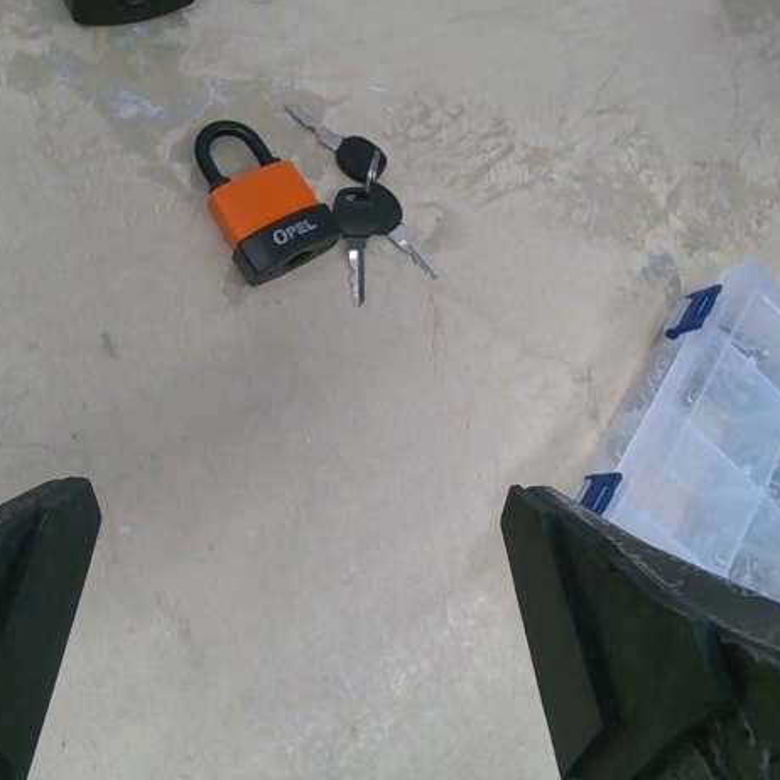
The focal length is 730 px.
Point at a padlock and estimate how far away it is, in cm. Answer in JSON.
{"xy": [279, 223], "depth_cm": 30.4}
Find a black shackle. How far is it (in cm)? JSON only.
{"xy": [223, 129], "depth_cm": 32.2}
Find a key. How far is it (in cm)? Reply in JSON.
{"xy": [353, 147], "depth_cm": 34.7}
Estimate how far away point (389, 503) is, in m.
0.320
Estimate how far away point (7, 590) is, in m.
0.108
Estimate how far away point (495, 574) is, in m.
0.331
